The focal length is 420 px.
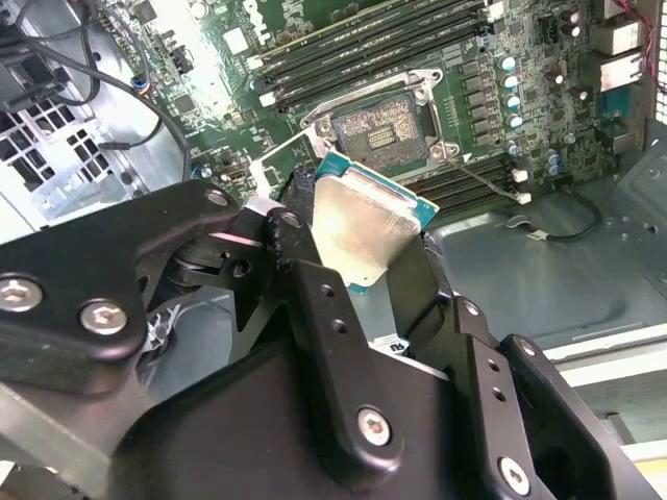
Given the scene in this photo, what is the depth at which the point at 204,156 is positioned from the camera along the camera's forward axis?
312 millimetres

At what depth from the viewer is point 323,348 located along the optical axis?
0.237ft

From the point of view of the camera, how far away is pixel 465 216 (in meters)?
0.336

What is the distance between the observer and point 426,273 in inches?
5.20

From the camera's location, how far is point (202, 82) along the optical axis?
281 mm

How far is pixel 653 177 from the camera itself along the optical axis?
0.240 metres

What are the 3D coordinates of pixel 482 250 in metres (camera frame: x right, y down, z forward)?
(0.114, 0.002, 0.312)

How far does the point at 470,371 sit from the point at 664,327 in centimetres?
17.6

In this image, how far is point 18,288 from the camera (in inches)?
2.32

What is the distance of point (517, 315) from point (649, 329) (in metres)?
0.066

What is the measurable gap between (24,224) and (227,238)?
0.728 ft

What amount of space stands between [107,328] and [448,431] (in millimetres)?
62

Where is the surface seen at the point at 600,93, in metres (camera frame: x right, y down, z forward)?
(0.182, -0.105, 0.276)

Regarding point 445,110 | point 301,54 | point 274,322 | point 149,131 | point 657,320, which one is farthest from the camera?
point 149,131

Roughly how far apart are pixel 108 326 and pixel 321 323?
0.035 m

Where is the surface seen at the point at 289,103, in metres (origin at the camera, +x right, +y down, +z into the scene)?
(-0.029, -0.100, 0.284)

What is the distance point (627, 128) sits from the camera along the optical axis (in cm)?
27.6

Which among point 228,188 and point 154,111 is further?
point 228,188

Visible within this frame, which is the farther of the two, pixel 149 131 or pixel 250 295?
pixel 149 131

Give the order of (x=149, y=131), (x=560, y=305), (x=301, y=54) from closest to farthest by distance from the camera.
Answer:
(x=560, y=305) → (x=301, y=54) → (x=149, y=131)

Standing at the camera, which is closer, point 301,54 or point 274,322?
point 274,322

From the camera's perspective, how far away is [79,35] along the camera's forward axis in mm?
266

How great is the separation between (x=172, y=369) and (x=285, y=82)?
0.236 metres
